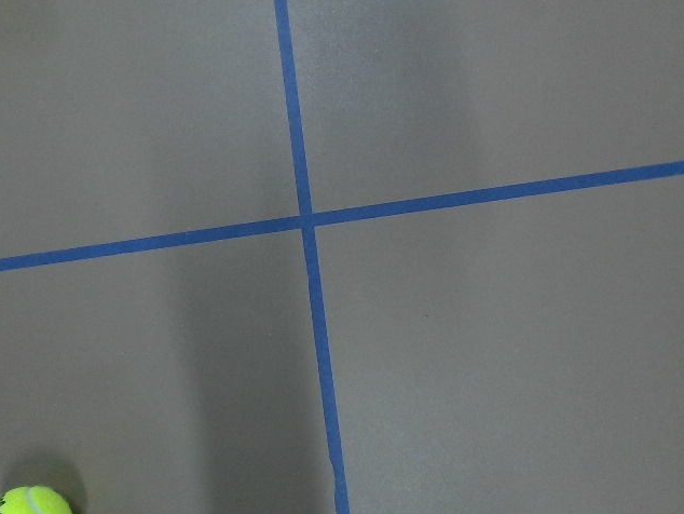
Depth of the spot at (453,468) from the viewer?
14.6 in

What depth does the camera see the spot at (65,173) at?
15.8 in

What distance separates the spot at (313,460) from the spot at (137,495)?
5.5 in

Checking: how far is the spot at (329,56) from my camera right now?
15.4 in

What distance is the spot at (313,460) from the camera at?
14.9 in

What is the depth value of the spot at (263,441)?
15.0 in

